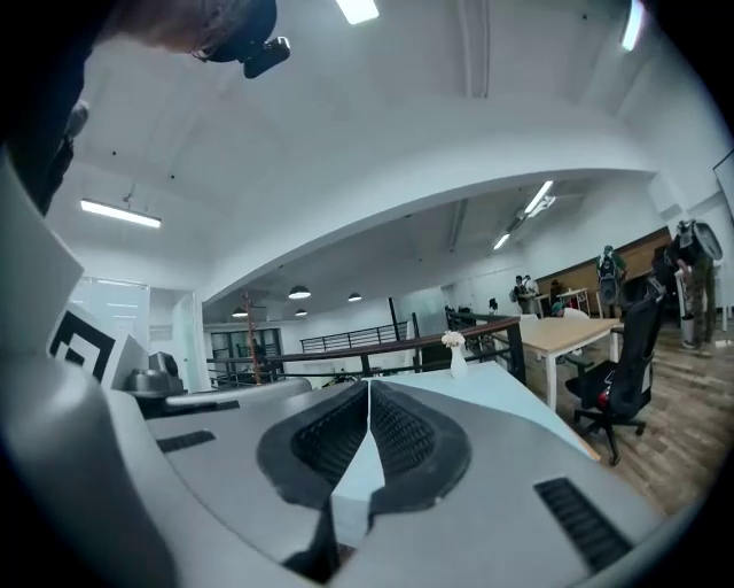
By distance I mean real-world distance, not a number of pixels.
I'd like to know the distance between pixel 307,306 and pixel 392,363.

I get 457 cm.

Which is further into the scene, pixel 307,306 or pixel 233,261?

Farther: pixel 307,306

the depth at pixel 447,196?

Estimated at 138 cm.

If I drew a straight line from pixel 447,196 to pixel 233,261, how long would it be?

It's about 310 cm.

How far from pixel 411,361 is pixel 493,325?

Best guess: 412 cm.

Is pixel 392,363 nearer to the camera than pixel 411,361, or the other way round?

Pixel 411,361 is the nearer one.

